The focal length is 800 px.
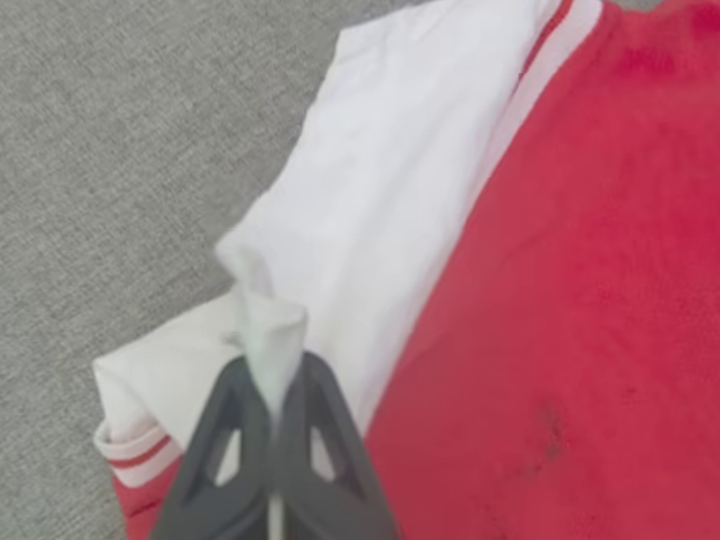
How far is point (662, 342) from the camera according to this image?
20.6 cm

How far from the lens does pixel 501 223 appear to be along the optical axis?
0.21m

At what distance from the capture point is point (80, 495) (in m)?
0.18

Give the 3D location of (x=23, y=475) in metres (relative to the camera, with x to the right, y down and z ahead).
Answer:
(-0.081, 0.049, 0.184)

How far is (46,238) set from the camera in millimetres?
209

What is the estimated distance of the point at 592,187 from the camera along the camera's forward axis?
0.723ft

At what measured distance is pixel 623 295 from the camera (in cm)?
21.0

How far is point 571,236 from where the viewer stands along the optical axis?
21.5 cm

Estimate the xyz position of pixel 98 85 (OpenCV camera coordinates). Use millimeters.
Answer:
(-76, -53, 229)

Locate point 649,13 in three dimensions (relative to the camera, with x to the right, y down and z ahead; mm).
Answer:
(84, -75, 243)

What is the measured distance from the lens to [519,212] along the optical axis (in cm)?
21.5

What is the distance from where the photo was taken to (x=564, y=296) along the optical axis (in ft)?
0.68

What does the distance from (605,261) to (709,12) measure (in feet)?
0.29
